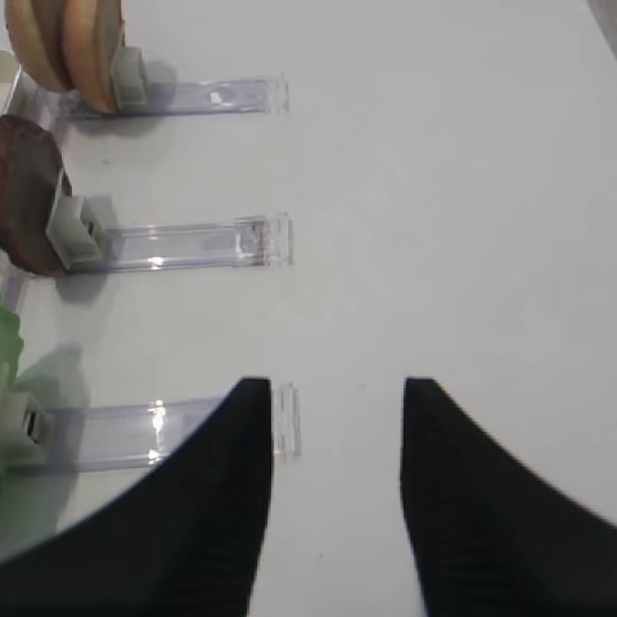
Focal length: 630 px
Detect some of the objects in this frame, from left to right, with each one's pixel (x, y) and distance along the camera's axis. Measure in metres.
- clear plastic rail: [130, 436], 0.333 m
- clear plastic rail: [246, 95], 0.493 m
- clear plastic rail: [266, 241], 0.410 m

